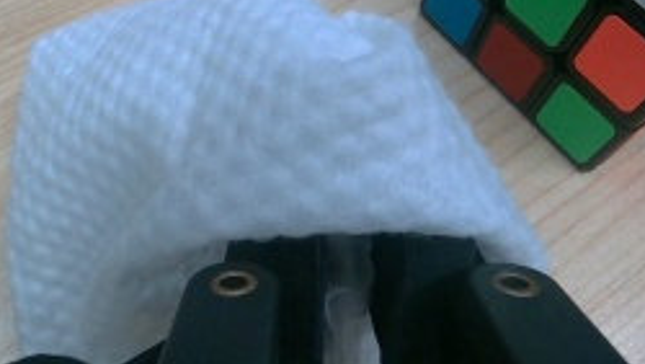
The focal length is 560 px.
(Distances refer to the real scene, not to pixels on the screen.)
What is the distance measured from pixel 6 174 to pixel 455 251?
3.68 inches

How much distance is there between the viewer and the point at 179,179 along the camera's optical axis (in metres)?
0.077

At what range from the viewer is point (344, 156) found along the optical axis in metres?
0.069

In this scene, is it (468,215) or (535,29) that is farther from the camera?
(535,29)

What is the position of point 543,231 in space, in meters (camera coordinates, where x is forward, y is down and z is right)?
(0.119, 0.010, 0.045)

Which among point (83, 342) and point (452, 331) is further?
point (83, 342)

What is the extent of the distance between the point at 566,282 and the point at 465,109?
0.141 ft

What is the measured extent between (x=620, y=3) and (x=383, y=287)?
6.4 centimetres

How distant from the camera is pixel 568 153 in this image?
0.407 feet

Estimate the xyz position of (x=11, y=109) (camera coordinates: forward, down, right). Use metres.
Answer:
(0.120, -0.016, -0.069)

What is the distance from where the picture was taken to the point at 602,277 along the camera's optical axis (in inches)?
4.54

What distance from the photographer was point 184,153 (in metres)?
0.077

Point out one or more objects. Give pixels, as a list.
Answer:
- white wipe (259,127)

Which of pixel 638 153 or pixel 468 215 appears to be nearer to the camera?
pixel 468 215

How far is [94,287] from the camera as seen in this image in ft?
0.293

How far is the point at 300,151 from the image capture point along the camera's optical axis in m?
0.069

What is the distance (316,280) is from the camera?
7.1cm
